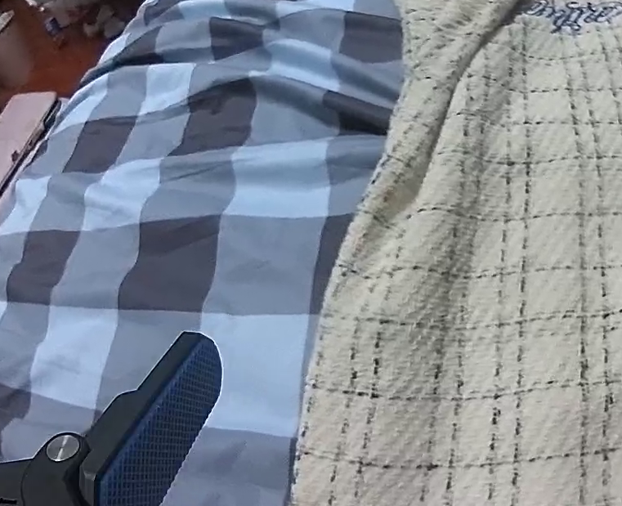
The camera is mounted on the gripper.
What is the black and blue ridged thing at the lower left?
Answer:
Gripper
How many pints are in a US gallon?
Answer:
Eight pints
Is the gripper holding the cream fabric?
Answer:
No, the gripper isn't touching the cream fabric.
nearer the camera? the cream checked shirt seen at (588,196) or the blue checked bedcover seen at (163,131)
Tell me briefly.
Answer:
The cream checked shirt is closest.
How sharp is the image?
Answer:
Slightly soft and grainy
